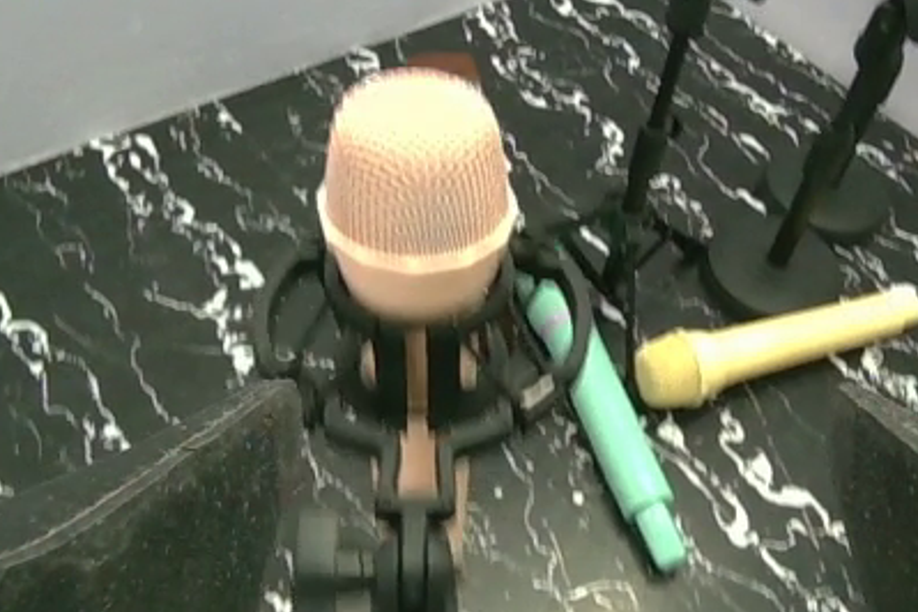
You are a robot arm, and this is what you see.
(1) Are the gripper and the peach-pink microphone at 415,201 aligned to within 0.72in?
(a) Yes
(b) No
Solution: b
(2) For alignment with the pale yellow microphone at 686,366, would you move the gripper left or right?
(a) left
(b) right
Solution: b
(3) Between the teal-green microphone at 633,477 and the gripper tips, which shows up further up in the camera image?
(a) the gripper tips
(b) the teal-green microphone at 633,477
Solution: a
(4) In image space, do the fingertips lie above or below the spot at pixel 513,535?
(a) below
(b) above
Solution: b
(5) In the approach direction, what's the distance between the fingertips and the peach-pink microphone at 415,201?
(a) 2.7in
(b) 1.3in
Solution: a
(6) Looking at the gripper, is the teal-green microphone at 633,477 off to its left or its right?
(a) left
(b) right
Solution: b
